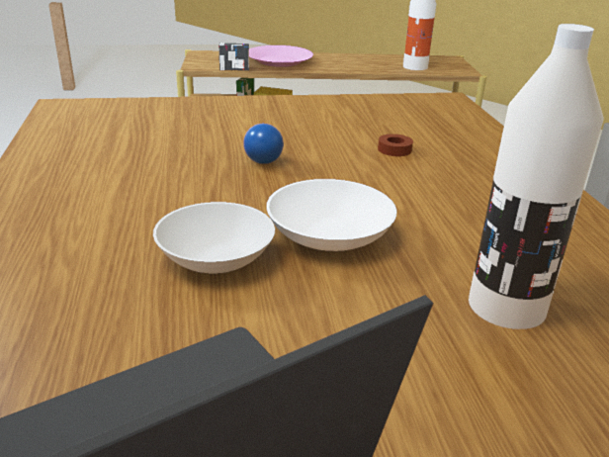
> Tell me the distance from the viewpoint to the bowl @ [214, 235]. [centimeters]
81 cm
> Tell me the distance from the viewpoint to the ball @ [263, 143]. [centimeters]
100 cm
> Tell me the distance from the viewpoint to the spot at pixel [367, 148]. [centimeters]
112 cm
